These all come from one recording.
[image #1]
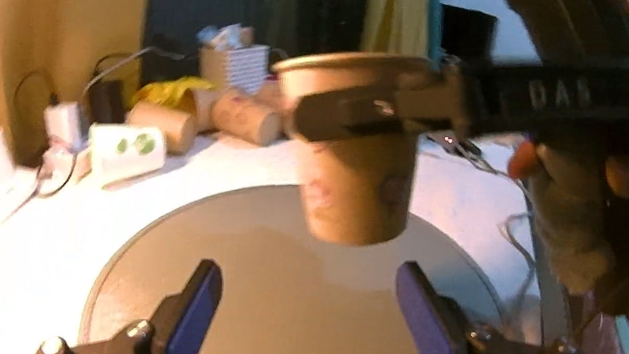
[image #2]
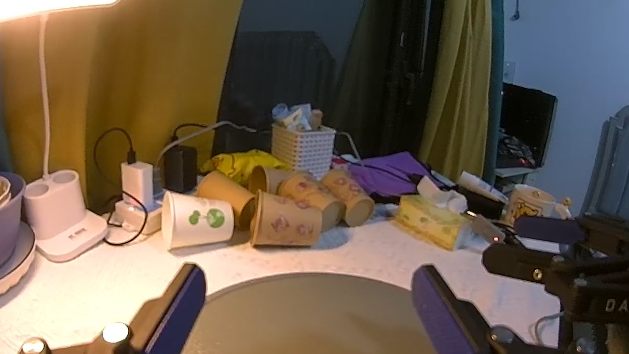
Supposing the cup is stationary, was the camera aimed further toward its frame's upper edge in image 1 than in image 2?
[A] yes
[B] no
[B]
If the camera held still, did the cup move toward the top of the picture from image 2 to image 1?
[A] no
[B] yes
[B]
